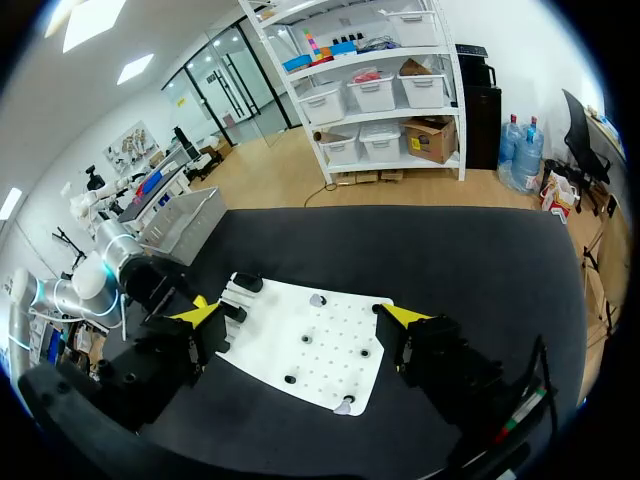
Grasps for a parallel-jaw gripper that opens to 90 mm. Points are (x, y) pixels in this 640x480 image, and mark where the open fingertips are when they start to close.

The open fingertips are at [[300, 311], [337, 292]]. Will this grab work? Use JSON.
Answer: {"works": true}

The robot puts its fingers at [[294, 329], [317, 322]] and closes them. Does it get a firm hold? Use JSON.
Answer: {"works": false, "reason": "misses"}

